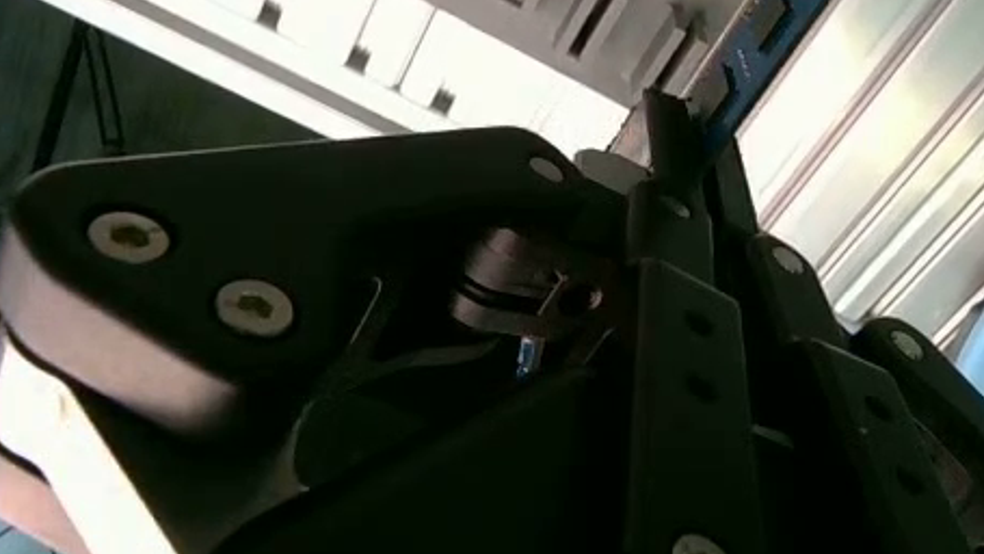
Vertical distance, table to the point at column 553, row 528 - 300 mm.
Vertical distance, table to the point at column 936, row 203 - 0 mm.
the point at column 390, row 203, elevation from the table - 265 mm.
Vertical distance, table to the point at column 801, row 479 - 282 mm.
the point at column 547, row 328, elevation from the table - 258 mm.
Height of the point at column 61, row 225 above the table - 286 mm.
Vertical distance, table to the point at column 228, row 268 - 284 mm.
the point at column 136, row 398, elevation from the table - 295 mm.
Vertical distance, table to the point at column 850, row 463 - 285 mm.
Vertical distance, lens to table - 347 mm.
